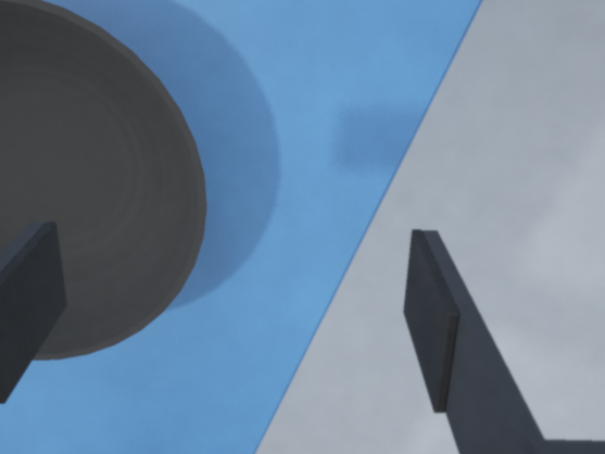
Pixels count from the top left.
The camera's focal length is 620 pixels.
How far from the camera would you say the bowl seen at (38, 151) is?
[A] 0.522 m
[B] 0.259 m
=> [B] 0.259 m
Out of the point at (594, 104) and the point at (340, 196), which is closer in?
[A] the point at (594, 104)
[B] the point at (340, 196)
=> [B] the point at (340, 196)
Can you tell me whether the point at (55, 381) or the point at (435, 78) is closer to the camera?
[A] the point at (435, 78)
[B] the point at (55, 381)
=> [A] the point at (435, 78)
